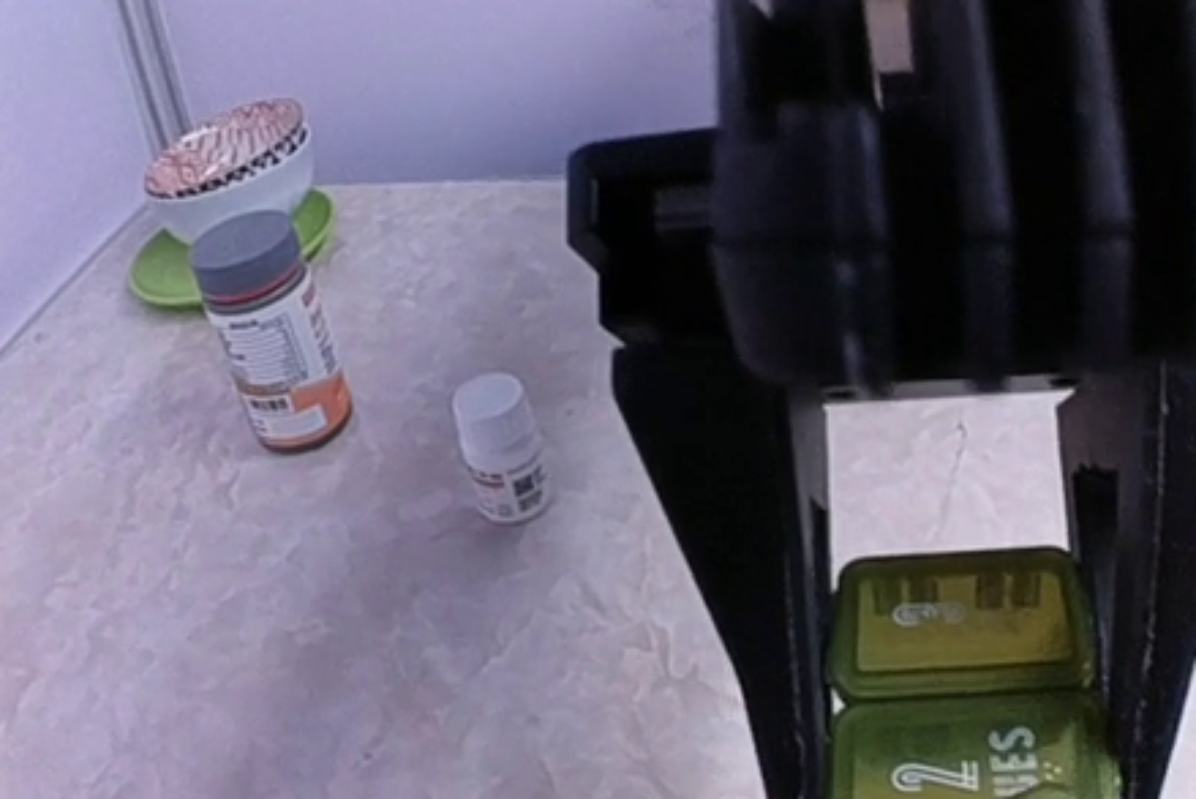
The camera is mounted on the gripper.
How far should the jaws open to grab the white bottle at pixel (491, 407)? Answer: roughly 32 mm
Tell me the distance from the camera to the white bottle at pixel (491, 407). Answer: roughly 372 mm
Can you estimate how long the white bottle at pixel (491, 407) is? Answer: roughly 63 mm
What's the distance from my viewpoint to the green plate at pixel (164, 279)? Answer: roughly 556 mm
